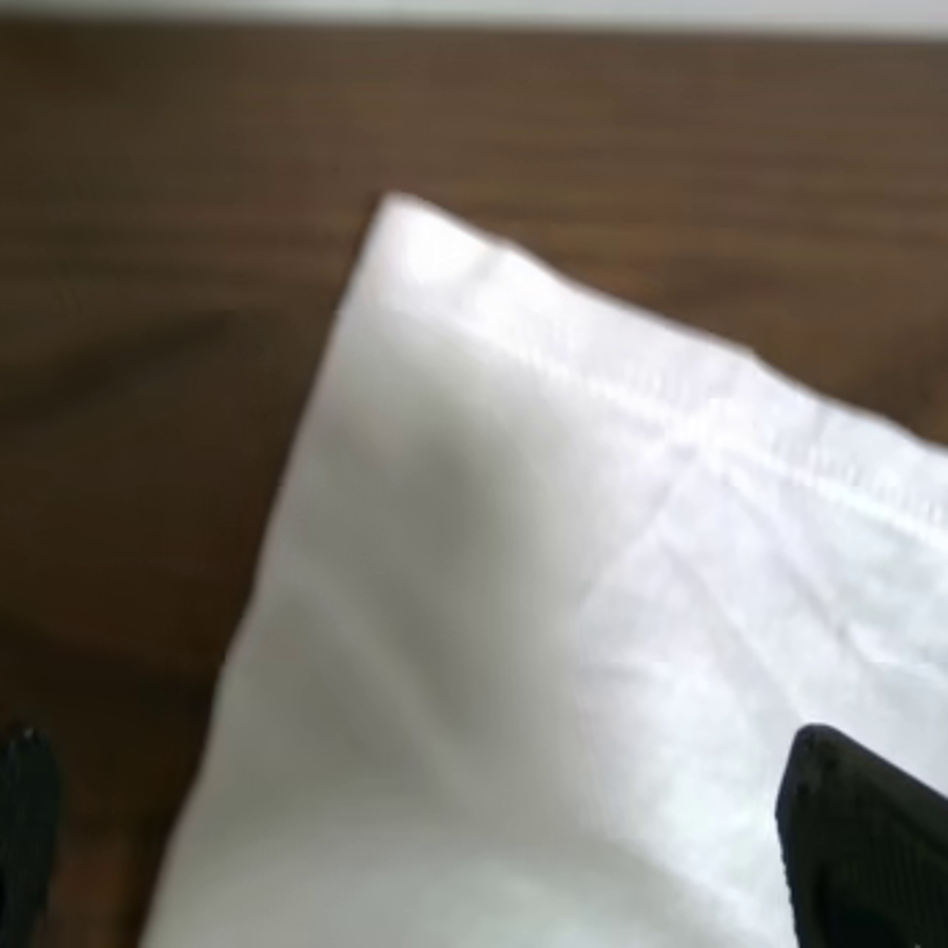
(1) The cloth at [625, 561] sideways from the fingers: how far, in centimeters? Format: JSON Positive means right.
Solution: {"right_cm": 4.1}
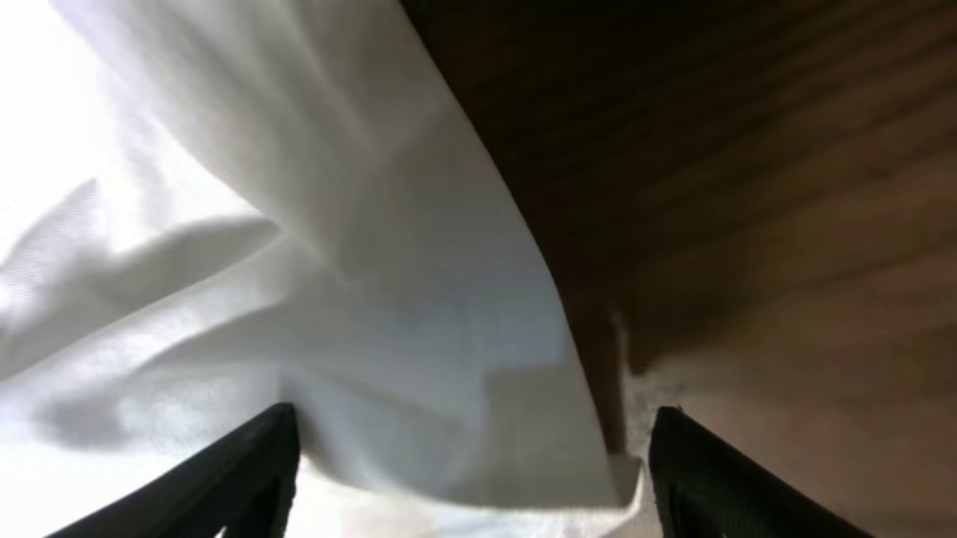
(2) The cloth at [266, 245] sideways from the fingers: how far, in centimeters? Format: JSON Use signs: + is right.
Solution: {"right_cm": -4.3}
